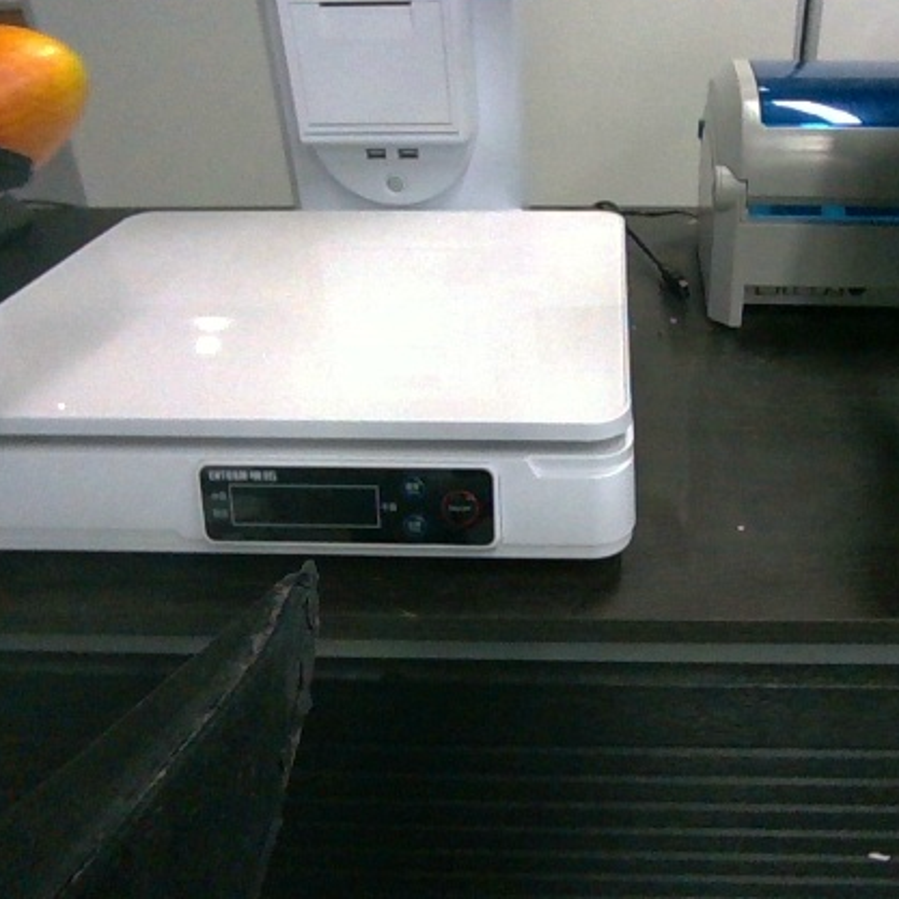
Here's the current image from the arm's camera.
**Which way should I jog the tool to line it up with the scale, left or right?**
left

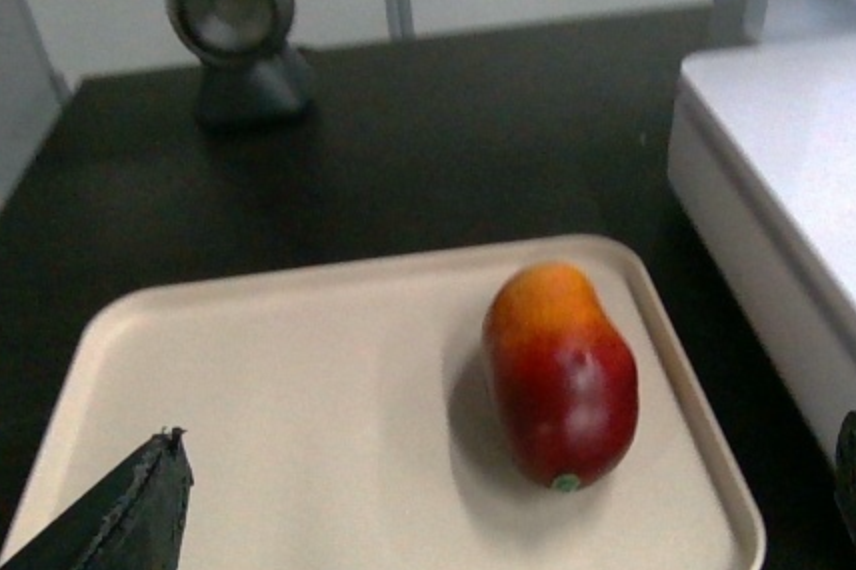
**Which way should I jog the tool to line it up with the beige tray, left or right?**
left

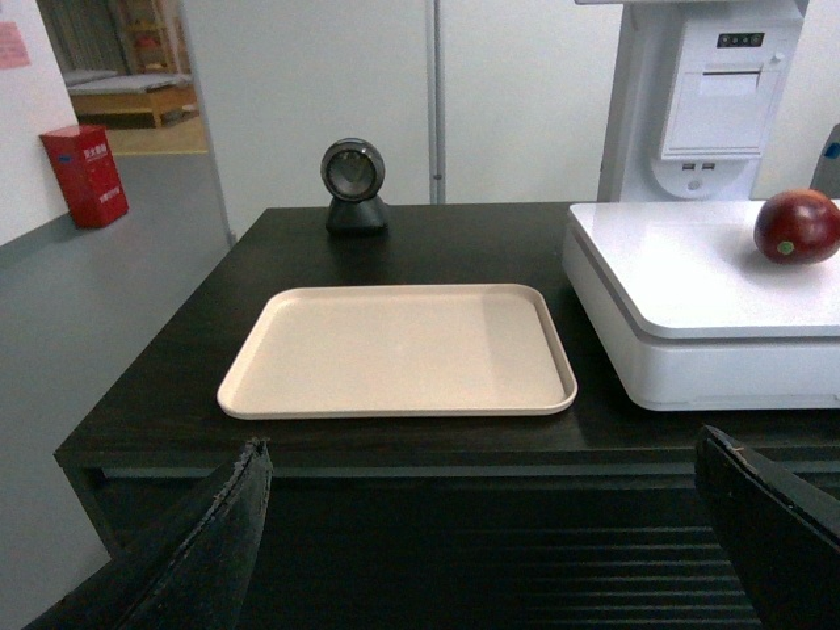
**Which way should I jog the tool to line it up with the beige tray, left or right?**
left

